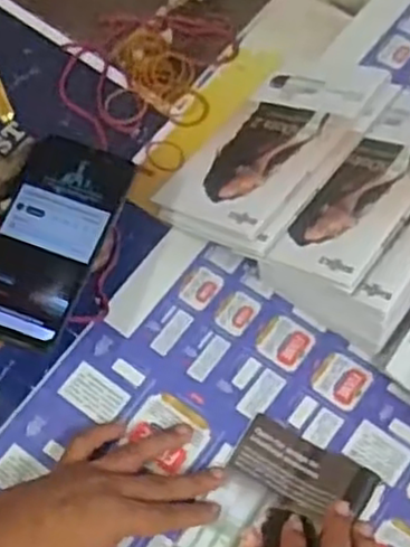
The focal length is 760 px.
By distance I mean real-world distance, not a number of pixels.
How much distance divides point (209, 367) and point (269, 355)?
0.045 m

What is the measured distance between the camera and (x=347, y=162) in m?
0.591

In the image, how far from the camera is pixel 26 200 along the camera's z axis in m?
0.545

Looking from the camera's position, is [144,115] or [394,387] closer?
[394,387]

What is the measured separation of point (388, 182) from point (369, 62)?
6.64 inches

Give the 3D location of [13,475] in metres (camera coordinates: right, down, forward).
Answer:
(-0.133, 0.140, 0.505)

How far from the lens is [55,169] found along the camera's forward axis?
55.9 centimetres

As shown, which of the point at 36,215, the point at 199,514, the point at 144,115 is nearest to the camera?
the point at 199,514

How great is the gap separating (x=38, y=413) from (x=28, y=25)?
0.348 metres

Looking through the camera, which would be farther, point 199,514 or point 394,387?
point 394,387

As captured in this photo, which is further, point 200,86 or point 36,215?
point 200,86

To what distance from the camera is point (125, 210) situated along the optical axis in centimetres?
60.8

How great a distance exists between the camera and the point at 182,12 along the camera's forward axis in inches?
27.80

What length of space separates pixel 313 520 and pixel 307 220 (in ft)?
0.695

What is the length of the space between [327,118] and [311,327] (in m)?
0.159

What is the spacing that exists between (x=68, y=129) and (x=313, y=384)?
28.7cm

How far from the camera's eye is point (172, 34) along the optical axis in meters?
0.692

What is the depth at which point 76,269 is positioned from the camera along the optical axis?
1.719 feet

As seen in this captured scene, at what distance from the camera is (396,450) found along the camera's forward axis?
1.765 ft

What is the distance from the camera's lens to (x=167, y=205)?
1.985 feet

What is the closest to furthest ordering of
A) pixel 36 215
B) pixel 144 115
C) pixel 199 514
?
pixel 199 514
pixel 36 215
pixel 144 115

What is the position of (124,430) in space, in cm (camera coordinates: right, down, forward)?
(-5.7, 11.0, 52.4)

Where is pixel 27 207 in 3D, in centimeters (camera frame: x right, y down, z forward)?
(-12.7, -4.6, 54.1)
